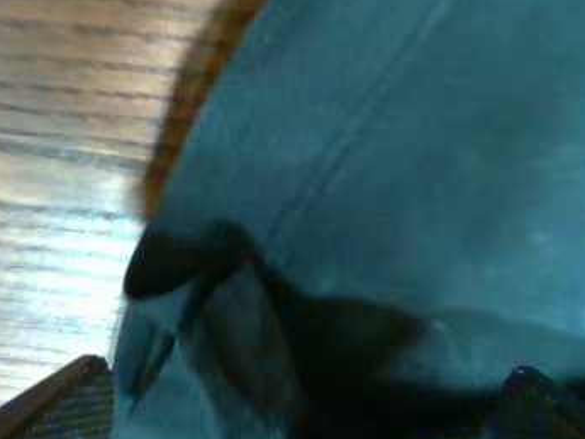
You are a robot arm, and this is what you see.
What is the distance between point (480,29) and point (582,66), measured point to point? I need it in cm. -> 2.3 cm.
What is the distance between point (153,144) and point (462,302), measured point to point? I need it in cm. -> 8.2 cm.
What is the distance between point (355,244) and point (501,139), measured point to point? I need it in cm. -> 3.8 cm.
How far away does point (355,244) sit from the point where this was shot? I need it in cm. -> 12.3 cm.
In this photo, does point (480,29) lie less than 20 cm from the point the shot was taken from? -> Yes.
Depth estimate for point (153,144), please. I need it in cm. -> 10.5 cm.
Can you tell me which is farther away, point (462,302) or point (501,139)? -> Point (462,302).
